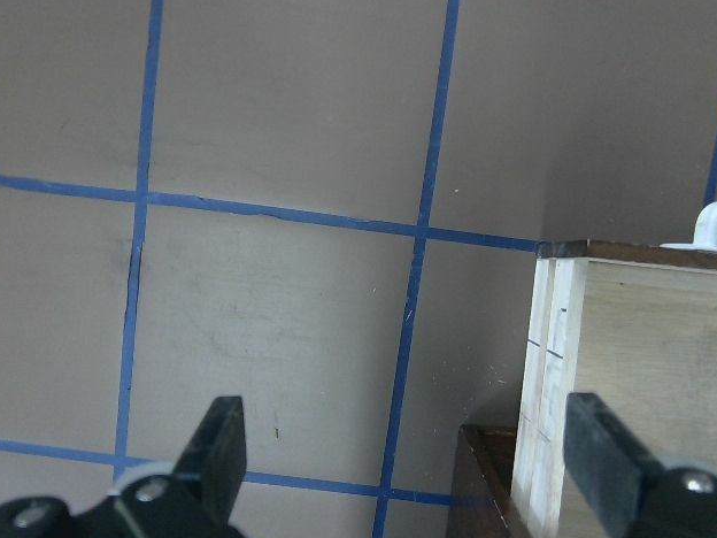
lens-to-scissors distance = not in frame
